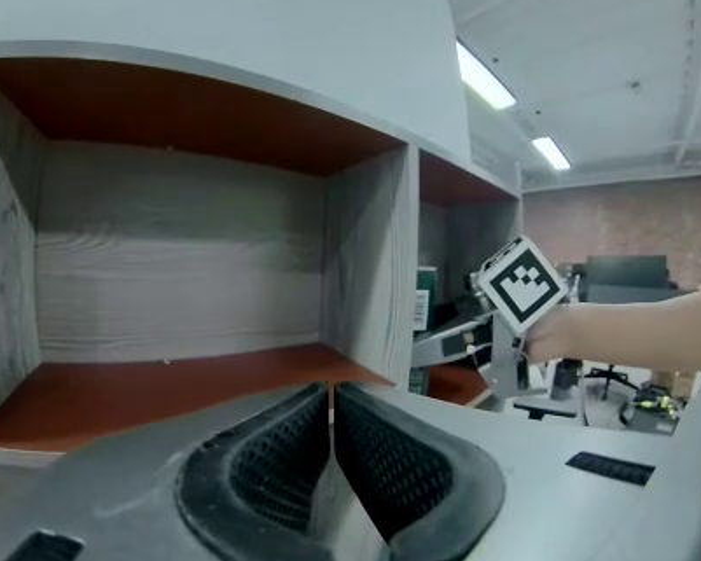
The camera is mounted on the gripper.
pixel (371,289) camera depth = 25.2 centimeters
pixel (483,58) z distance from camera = 172.7 centimeters
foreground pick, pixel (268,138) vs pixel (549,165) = pixel (268,138)
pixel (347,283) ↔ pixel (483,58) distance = 266.2 centimeters
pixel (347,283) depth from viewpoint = 28.2 centimeters
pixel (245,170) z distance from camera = 24.6 centimeters
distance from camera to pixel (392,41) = 35.3 centimeters
